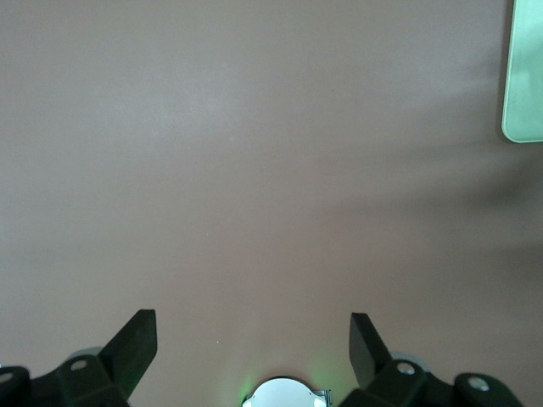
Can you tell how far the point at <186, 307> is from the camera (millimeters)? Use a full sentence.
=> Measured from the camera, the point at <186, 307> is 693 millimeters away.
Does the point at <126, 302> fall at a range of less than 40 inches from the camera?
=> yes
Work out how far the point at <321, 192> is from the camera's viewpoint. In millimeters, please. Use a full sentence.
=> The point at <321, 192> appears at a camera distance of 619 millimeters.
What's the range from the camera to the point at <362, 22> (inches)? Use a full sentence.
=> Relative to the camera, the point at <362, 22> sits at a depth of 21.5 inches.
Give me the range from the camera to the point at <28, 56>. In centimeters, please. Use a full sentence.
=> In this image, the depth of the point at <28, 56> is roughly 58.7 centimeters.
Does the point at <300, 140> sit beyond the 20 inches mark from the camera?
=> yes
